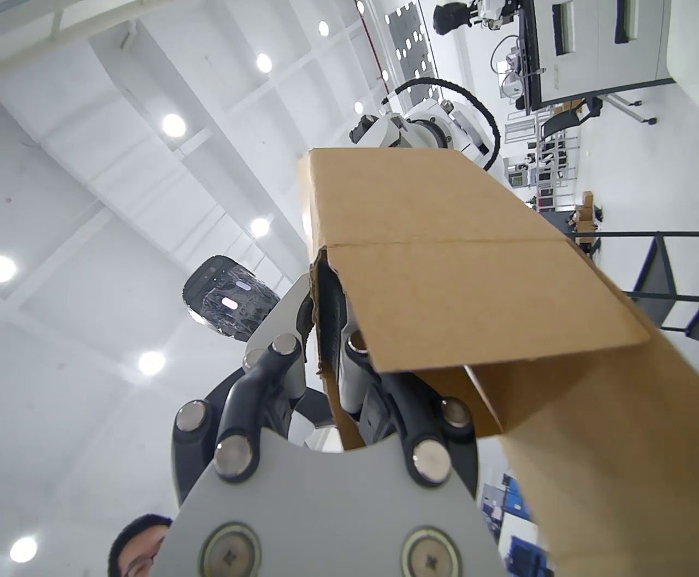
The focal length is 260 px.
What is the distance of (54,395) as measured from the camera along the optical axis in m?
2.289

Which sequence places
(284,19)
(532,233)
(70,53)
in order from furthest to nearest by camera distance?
(284,19) > (70,53) > (532,233)

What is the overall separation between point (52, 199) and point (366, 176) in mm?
3588

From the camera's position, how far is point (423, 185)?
122 mm

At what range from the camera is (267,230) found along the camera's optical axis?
3.788 m

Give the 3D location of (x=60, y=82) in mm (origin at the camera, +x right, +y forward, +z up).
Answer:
(-2632, 2222, 1906)

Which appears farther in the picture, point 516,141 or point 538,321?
point 516,141

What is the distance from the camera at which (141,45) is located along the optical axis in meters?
2.909

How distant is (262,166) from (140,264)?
6.683 feet

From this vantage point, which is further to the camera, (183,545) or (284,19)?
(284,19)

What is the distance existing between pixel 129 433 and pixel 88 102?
340.8 centimetres

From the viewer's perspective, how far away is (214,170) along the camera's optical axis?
343.7 centimetres

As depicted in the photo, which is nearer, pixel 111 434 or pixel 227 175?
pixel 111 434

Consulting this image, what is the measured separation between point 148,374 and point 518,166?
762.7 centimetres

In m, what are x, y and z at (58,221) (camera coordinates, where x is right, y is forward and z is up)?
(-2.661, 2.367, 0.575)

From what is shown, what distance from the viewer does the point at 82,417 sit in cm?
243.3

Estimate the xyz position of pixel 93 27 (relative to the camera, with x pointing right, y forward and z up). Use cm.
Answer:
(-214.2, 200.9, 224.4)

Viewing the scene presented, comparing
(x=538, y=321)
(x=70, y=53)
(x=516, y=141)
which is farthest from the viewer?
(x=516, y=141)

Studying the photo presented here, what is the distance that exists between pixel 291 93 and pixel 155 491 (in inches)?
224.68

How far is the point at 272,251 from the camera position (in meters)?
3.859

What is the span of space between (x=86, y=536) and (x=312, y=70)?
6.932 metres

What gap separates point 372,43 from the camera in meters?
5.078

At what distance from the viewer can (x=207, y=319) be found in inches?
22.00
